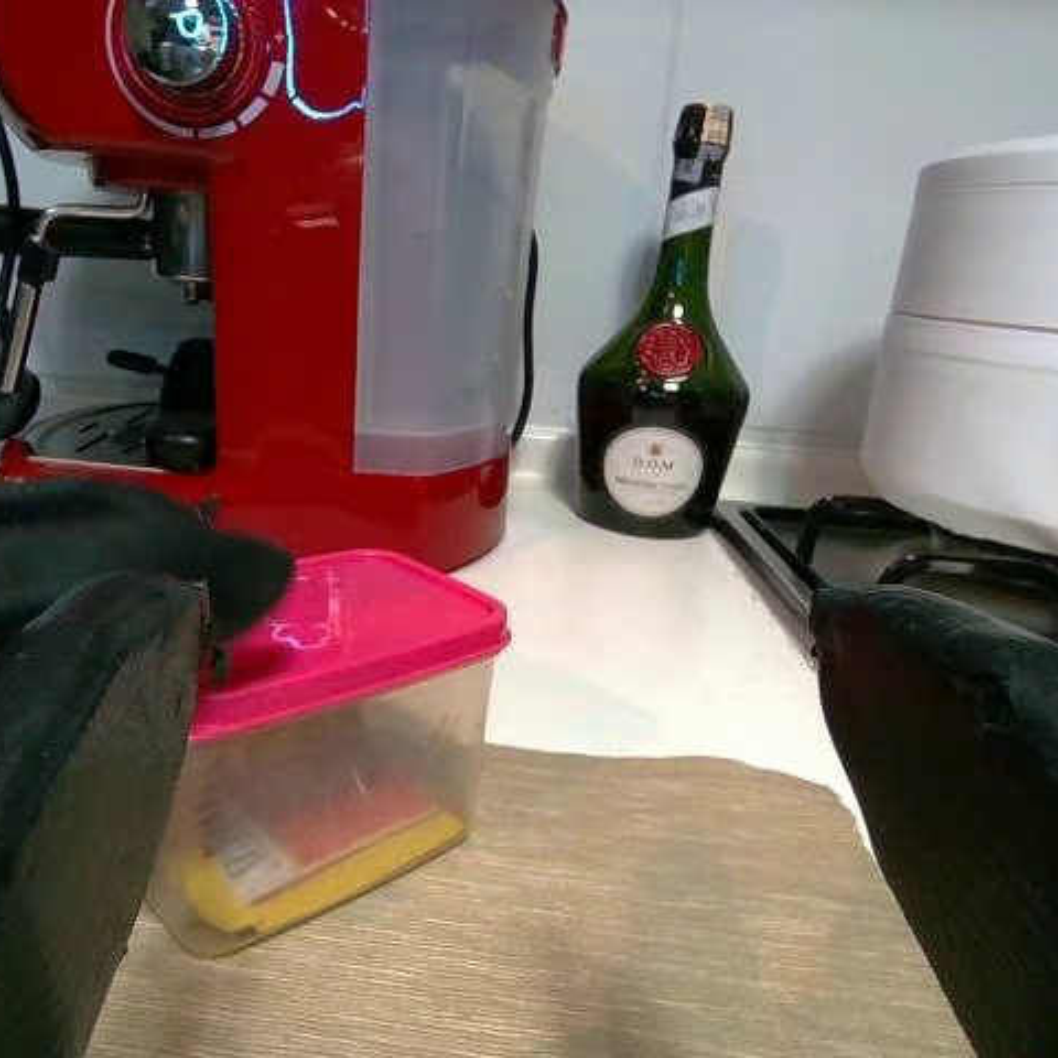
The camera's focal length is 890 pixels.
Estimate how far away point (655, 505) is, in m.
0.522
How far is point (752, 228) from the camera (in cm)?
58.2
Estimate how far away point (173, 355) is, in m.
0.594
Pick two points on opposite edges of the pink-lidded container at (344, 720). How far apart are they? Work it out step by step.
True span ≈ 10.0 cm
Edges: (291, 924), (388, 553)
Apparent span = sqrt((388 - 291)^2 + (924 - 553)^2) = 383 px
